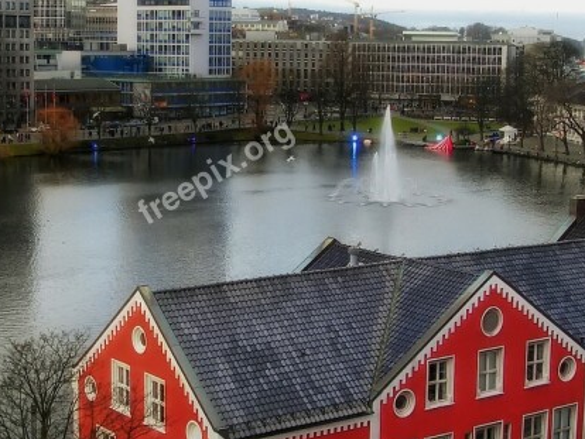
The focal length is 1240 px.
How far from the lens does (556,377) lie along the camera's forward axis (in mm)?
37517

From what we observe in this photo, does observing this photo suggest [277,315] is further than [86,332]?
No

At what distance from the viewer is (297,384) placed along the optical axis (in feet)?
107

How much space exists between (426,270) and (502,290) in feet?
7.90

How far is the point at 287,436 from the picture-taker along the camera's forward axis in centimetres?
3147

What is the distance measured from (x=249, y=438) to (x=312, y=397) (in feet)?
8.24

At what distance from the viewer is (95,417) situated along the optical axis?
34.2 m

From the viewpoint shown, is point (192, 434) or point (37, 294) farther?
point (37, 294)

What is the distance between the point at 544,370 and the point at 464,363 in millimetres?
3460

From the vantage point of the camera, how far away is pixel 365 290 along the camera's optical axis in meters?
36.3

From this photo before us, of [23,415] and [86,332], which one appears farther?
[86,332]

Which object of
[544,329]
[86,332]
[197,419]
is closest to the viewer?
[197,419]

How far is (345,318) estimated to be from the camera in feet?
115

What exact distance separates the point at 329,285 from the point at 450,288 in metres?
3.41

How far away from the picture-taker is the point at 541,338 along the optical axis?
3697 centimetres

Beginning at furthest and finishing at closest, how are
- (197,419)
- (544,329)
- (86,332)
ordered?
(86,332), (544,329), (197,419)

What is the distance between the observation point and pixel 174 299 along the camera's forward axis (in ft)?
107

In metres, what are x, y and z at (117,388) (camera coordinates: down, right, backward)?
(4.64, -4.77, -33.91)

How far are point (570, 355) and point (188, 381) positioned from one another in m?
12.9

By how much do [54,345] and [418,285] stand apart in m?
20.2

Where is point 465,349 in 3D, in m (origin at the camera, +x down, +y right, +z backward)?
(3.65, 4.85, -35.11)

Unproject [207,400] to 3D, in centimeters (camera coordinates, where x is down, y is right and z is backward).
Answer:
(446, -211, -3068)

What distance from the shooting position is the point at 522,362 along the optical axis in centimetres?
3654
